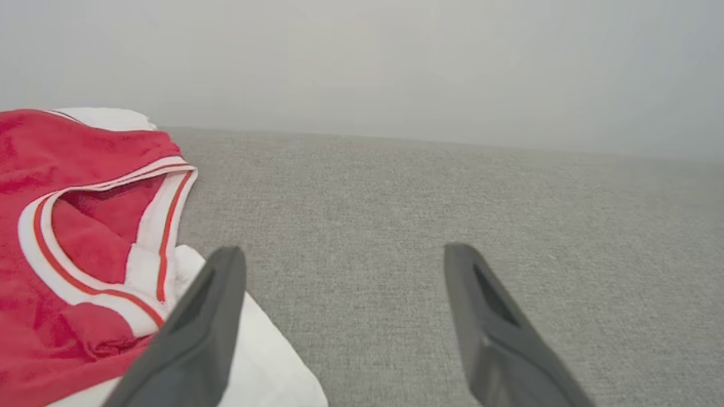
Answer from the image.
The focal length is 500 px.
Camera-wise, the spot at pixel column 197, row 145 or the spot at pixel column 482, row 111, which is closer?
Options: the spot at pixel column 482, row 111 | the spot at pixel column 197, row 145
the spot at pixel column 197, row 145
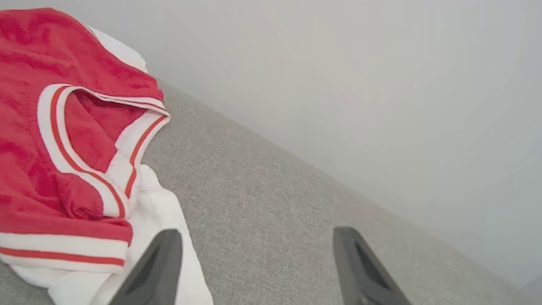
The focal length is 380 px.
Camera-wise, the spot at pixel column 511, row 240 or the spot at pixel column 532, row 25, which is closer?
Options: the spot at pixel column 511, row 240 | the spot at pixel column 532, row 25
the spot at pixel column 532, row 25
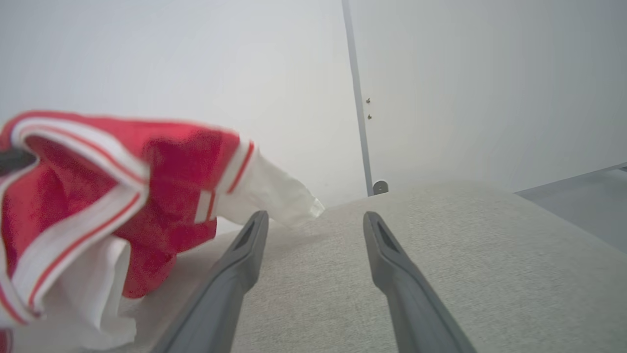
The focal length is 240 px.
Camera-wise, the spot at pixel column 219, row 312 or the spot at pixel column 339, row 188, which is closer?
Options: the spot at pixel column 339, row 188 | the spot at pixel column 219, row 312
the spot at pixel column 219, row 312
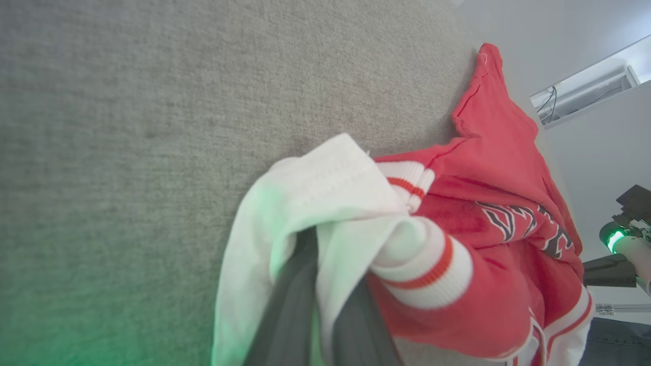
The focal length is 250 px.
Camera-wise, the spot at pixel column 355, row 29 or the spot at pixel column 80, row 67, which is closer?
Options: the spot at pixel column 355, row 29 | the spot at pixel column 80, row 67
the spot at pixel column 80, row 67
